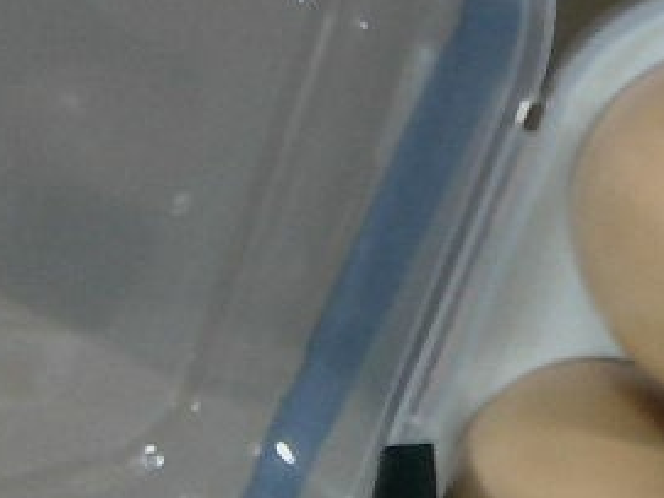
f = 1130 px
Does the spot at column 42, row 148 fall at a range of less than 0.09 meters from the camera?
Nope.

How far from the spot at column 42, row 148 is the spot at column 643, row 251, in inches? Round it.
The real-world distance between the spot at column 643, row 251 and the spot at column 42, row 148 is approximately 4 inches.

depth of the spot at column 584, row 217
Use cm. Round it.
The camera is separated from the spot at column 584, row 217 by 14 centimeters.

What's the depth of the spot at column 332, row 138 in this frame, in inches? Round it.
The distance between the lens and the spot at column 332, row 138 is 7 inches.

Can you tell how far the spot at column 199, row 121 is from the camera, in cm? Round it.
From the viewpoint of this photo, the spot at column 199, row 121 is 18 centimeters away.

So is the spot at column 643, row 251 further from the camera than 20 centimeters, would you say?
Nope.

